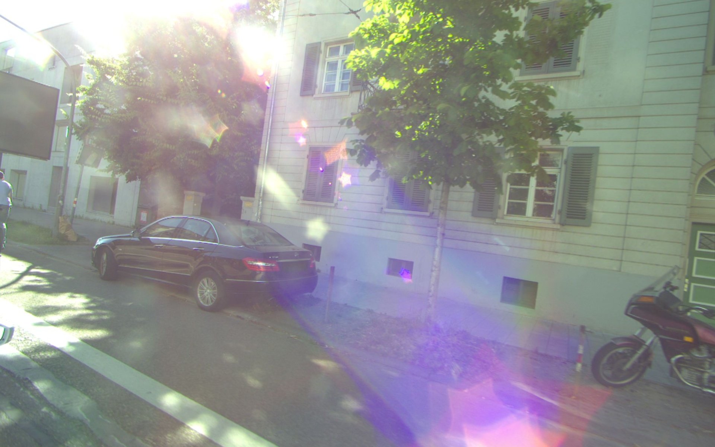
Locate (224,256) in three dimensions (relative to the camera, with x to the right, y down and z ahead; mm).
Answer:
(-2143, 347, 5837)

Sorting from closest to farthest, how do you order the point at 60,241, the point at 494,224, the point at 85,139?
the point at 494,224 → the point at 60,241 → the point at 85,139

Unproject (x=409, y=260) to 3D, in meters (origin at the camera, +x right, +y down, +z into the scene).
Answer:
(1.36, 0.71, 9.86)

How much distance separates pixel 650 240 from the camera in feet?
24.2

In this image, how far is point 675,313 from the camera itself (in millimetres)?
4102

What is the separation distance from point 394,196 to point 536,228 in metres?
3.66

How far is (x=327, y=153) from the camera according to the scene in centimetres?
1151

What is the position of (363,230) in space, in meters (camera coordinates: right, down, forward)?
(0.12, -0.09, 10.62)

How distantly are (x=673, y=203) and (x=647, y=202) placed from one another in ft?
1.36

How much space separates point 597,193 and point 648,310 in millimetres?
4477

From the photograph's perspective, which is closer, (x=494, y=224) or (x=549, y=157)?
(x=549, y=157)

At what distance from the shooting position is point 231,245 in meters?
5.82

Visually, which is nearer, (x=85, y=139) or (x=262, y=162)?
(x=262, y=162)

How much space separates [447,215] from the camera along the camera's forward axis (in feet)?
17.6

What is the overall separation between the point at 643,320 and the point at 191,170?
44.0ft

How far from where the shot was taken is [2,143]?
15006 millimetres

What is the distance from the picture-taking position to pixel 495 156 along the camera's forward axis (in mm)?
4364

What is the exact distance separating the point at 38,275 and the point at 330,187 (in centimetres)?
711

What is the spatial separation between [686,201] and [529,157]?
5.39 m

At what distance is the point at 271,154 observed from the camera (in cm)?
1259

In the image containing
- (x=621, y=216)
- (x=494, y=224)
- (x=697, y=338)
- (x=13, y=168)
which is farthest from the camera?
(x=13, y=168)

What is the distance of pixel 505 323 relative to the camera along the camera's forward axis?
24.2 ft

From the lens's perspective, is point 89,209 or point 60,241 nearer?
point 60,241
